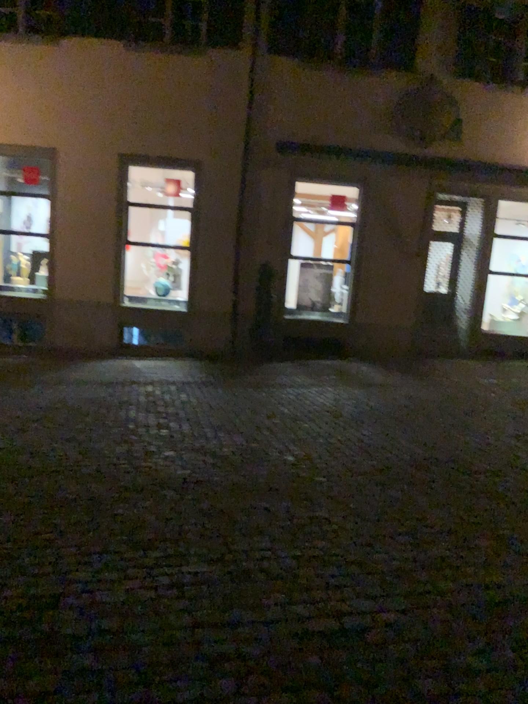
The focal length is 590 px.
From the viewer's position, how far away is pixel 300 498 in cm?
447

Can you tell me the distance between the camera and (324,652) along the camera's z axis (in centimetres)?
256

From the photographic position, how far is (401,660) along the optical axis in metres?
2.50

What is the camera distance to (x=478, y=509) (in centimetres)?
431

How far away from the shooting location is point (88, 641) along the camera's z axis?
2.58m

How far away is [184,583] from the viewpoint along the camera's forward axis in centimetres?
311

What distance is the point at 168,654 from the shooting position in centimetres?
249

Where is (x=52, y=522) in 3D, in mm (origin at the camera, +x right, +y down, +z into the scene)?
(-1379, 1166, 3855)

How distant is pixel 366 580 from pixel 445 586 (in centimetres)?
42

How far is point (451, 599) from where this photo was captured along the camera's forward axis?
2996 millimetres

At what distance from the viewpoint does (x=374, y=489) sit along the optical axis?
4.67m

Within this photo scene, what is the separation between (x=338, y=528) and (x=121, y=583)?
1483mm

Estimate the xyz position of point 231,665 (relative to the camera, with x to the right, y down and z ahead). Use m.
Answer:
(-0.13, 1.33, 2.44)

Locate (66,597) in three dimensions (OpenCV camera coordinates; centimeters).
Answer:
(-98, 125, 293)
